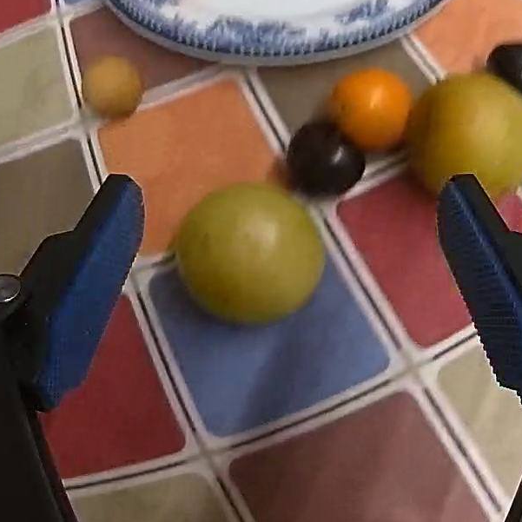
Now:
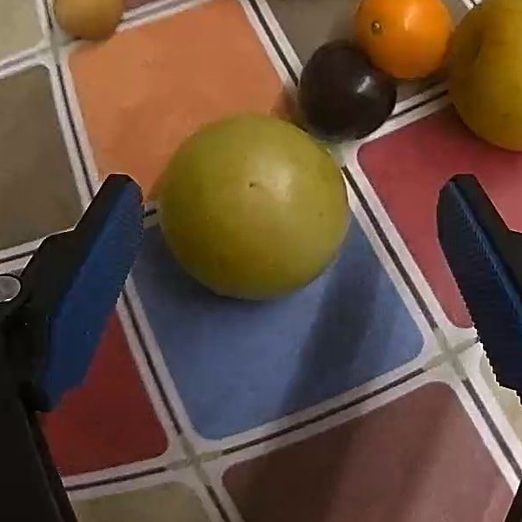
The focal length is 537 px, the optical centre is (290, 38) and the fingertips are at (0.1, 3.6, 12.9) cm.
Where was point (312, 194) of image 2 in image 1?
[295, 241]
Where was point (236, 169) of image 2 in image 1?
[234, 221]
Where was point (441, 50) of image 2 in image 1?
[402, 125]
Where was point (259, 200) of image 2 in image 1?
[253, 245]
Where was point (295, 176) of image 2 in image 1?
[281, 227]
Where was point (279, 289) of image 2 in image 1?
[271, 316]
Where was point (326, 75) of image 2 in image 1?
[306, 149]
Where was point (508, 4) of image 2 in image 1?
[454, 87]
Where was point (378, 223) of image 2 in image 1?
[352, 264]
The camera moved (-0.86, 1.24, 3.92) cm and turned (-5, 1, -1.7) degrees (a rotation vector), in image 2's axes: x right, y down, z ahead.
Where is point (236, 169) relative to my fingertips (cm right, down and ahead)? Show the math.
Same point in image 1: (234, 221)
Lens distortion: too large to triangulate
Estimated depth ≈ 11.6 cm
Right of the camera = (x − centre x) × depth / focal length = (236 − 290) × 11.6 / 537 = -1.2 cm
Down from the camera = (y − centre y) × depth / focal length = (169 − 38) × 11.6 / 537 = 2.8 cm
From the fingertips = (right, down, depth) − fingertips = (-1.2, 2.8, 11.6) − (0.1, 3.6, 12.9) = (-1.3, -0.8, -1.3) cm
Between the fingers? maybe
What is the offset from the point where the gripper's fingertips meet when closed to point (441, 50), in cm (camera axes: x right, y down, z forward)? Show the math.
Same point in image 1: (402, 125)
Lens distortion: small
Corrected for the turn = (402, 125) rotated by (5, -1, 1.7) degrees = (389, 80)
Parallax in x = 389 − 441 = -52 px
Pixels from centre = 389 − 290 = 99 px
Depth = (focal length × move right − pixels from centre × move ahead) / parallax = (537 × (-0.86) − 99 × 3.92) / (-52) = (-461.82 − 388.08) / (-52) = -849.9 / (-52) = 16.3 cm
Right of the camera = (x − centre x) × depth / focal length = (441 − 290) × 16.3 / 537 = 4.6 cm
Down from the camera = (y − centre y) × depth / focal length = (50 − 38) × 16.3 / 537 = 0.4 cm
From the fingertips = (right, down, depth) − fingertips = (4.6, 0.4, 16.3) − (0.1, 3.6, 12.9) = (4.5, -3.2, 3.4) cm
Between the fingers? no
